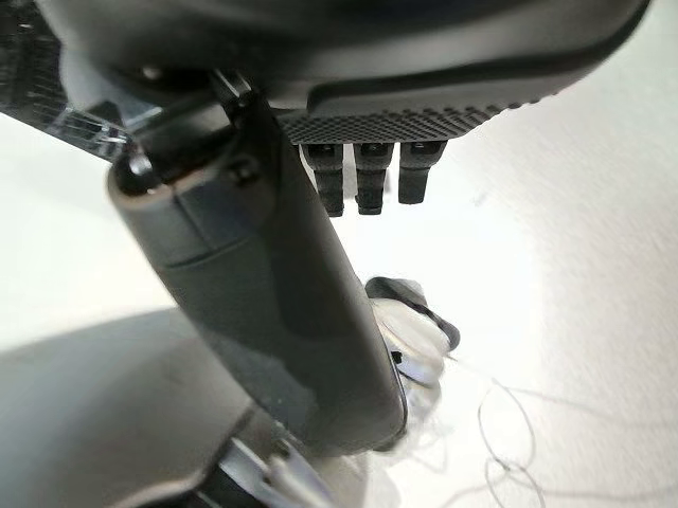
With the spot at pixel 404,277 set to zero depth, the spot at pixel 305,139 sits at -21.4 inches.
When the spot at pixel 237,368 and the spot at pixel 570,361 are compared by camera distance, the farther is the spot at pixel 570,361.
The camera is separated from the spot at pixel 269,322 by 2.8 inches.
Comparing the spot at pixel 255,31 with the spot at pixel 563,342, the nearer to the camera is the spot at pixel 255,31.
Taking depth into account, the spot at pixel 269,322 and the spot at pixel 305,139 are 2.0 inches apart.
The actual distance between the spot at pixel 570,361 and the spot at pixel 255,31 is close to 27.7 inches.
